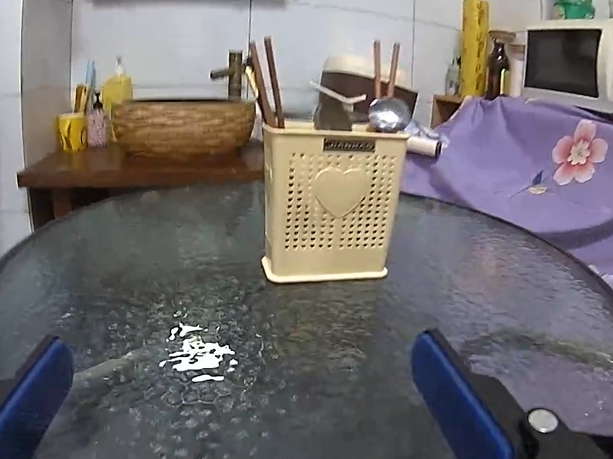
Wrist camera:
If arms enter from the left and right edges of the photo and the nearer arm always does the grasp, should the right arm take the purple flowered cloth at [596, 189]? yes
If the robot shifts sideways to the camera's right, does it go toward or away from the purple flowered cloth at [596, 189]? toward
